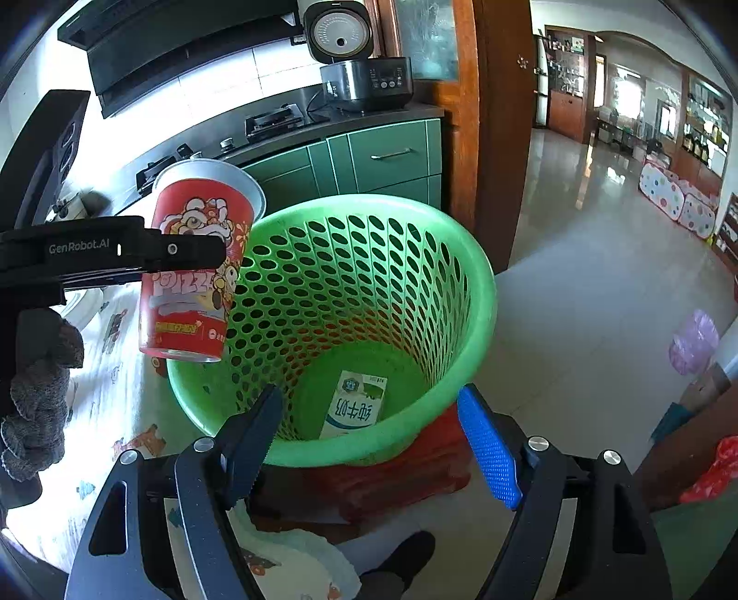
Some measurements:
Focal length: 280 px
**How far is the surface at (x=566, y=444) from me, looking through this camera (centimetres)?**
70.6cm

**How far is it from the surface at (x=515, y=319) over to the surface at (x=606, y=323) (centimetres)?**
50.2cm

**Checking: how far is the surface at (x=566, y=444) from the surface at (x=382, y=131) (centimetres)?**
116.3cm

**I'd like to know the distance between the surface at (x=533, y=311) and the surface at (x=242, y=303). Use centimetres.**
116.1cm

